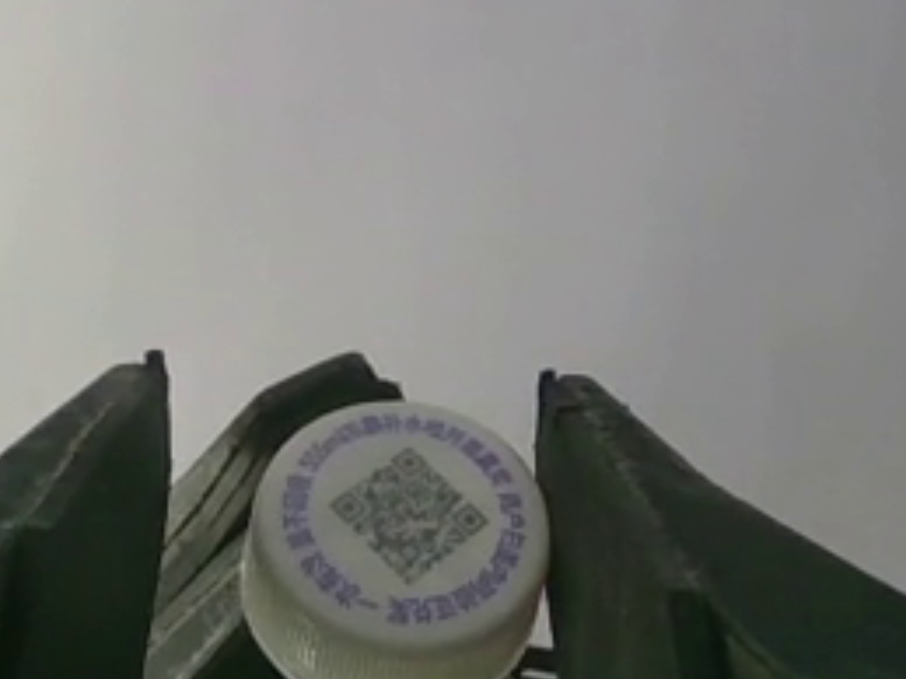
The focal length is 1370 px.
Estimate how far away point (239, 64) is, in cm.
79.5
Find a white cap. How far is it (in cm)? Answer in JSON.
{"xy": [400, 533], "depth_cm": 13.0}
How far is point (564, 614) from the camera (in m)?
0.119
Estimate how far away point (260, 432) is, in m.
0.149
